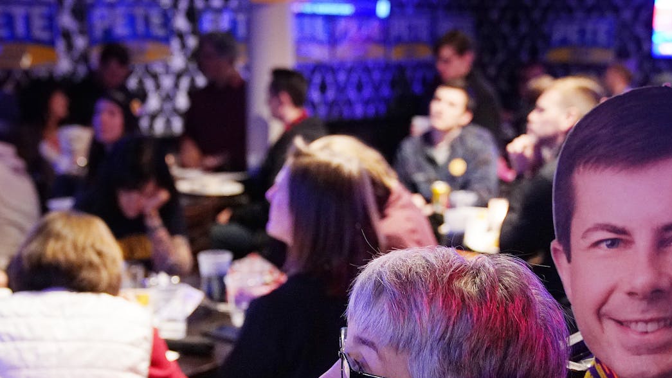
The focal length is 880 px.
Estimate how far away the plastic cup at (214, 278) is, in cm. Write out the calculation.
Opposite edges: (215, 249), (215, 301)
True size ≈ 18.8 cm
Apparent size = 301 − 249 = 52 px
Distance from the camera = focal length × true size / apparent size = 880 × 18.8 / 52 = 318.2 cm
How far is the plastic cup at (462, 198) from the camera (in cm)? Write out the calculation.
Opposite edges: (449, 199), (478, 198)
True size ≈ 14.6 cm
Apparent size = √((478 − 449)² + (199 − 198)²) = 29 px
Distance from the camera = focal length × true size / apparent size = 880 × 14.6 / 29 = 443.0 cm
